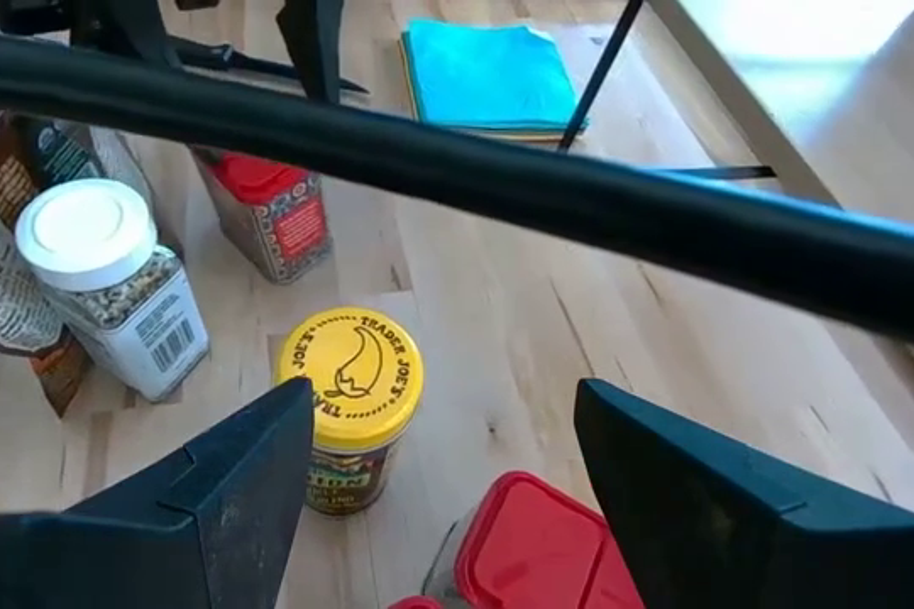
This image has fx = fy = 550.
**From the wrist camera view, how far is the yellow-lidded jar at [349, 381] from the fingertips? In inches, please. Round it.**
3 inches

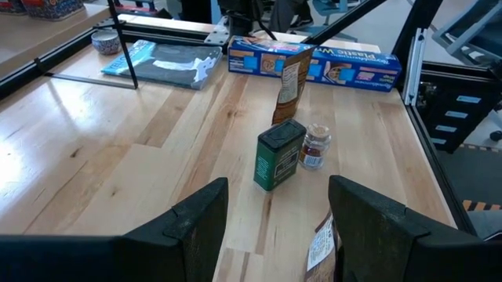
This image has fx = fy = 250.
**From the wrist camera view, how far is the orange packet at [321, 247] from the fingertips?
1: 9 inches
2: 15 inches
3: 5 inches**
3

